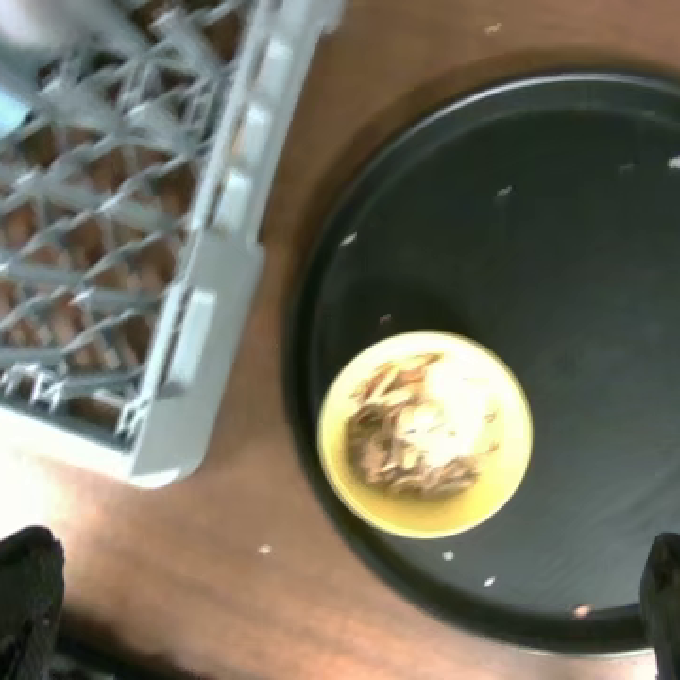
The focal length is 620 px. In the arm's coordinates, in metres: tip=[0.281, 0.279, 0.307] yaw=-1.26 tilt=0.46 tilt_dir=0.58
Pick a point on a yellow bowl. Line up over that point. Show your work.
Yellow bowl: pixel (418, 518)
Going straight down, the gripper lands at: (409, 400)
Gap right in the image ≈ 0.006 m
Gap up in the image ≈ -0.072 m
Image right, in the arm's axes = (cos(yaw), sin(yaw)) = (cos(-1.26), sin(-1.26)) = (0.306, -0.952)
Image up, in the arm's axes = (-sin(yaw), cos(yaw)) = (0.952, 0.306)
Move = gap right * image right + gap up * image up = 0.006 * (0.306, -0.952) + (-0.072) * (0.952, 0.306) = (-0.067, -0.028) m
New position = tip + move = (0.281, 0.279) + (-0.067, -0.028) = (0.214, 0.251) m
Length of the move = sqrt((-0.067)^2 + (-0.028)^2) = 0.073 m
Already lined up (within 0.02 m)? 0.073 >= 0.02, so no
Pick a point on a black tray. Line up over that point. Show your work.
Black tray: pixel (590, 223)
Going straight down, the gripper lands at: (409, 400)
Gap right in the image ≈ 0.114 m
Gap up in the image ≈ 0.114 m
Image right, in the arm's axes = (cos(yaw), sin(yaw)) = (cos(-1.26), sin(-1.26)) = (0.306, -0.952)
Image up, in the arm's axes = (-sin(yaw), cos(yaw)) = (0.952, 0.306)
Move = gap right * image right + gap up * image up = 0.114 * (0.306, -0.952) + 0.114 * (0.952, 0.306) = (0.143, -0.074) m
New position = tip + move = (0.281, 0.279) + (0.143, -0.074) = (0.424, 0.205) m
Length of the move = sqrt(0.143^2 + (-0.074)^2) = 0.161 m
Already lined up (within 0.02 m)? 0.161 >= 0.02, so no
